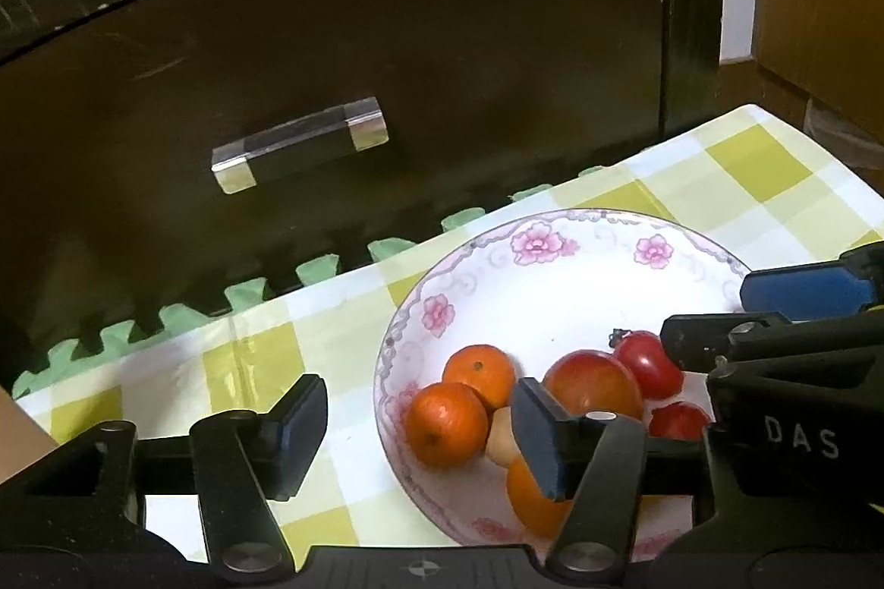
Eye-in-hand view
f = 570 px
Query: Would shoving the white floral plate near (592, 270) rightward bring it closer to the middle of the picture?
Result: no
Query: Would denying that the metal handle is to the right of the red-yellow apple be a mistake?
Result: no
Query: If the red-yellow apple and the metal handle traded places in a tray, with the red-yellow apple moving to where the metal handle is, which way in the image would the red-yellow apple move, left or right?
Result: left
